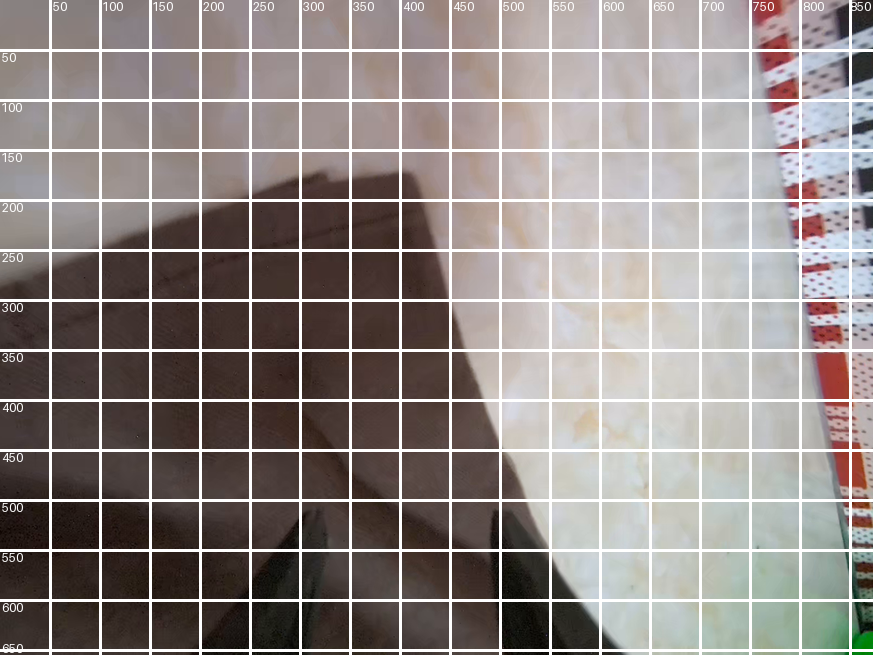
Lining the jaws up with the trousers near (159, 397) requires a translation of 7.2 cm to the left and 2.1 cm up.
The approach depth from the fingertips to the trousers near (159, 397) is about 2.5 cm.
